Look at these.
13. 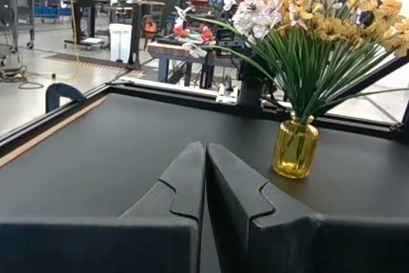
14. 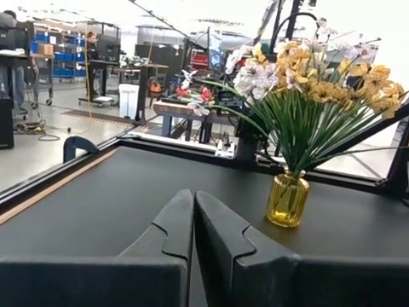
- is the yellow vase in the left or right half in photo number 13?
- right
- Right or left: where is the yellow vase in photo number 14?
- right
